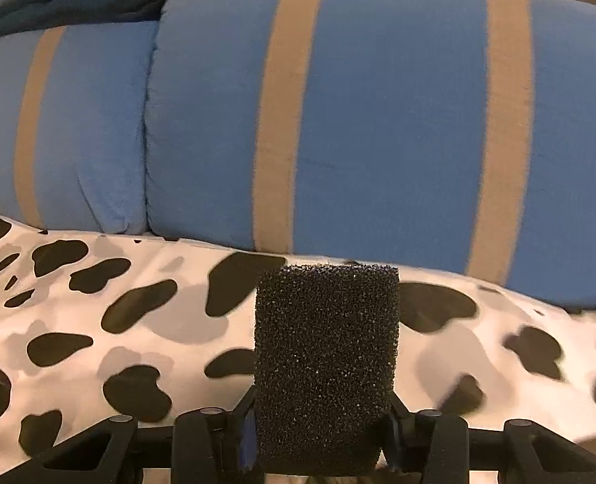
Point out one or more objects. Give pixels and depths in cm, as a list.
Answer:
- black foam sponge [325, 365]: 10.1 cm
- cow-print sheet [51, 332]: 35.4 cm

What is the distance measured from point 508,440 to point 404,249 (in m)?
0.327

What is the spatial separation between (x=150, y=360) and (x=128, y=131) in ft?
0.981

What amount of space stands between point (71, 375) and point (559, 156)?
49.2 cm

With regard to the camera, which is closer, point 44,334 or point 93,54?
point 44,334

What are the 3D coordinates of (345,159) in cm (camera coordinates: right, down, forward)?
(4.5, -7.9, 39.0)

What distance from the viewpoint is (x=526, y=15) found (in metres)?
0.314

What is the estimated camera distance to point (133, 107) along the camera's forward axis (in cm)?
48.2

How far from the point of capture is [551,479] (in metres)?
0.056

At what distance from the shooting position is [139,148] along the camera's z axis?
493mm

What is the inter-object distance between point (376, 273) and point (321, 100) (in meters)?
0.317

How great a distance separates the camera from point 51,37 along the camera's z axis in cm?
47.4

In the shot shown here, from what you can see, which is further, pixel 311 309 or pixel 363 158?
pixel 363 158

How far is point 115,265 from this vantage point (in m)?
0.452

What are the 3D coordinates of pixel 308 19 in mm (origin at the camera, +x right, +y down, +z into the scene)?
(7, -230, 379)

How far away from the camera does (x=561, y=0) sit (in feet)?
1.021

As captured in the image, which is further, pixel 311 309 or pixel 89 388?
pixel 89 388

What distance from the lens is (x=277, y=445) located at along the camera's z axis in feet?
0.327
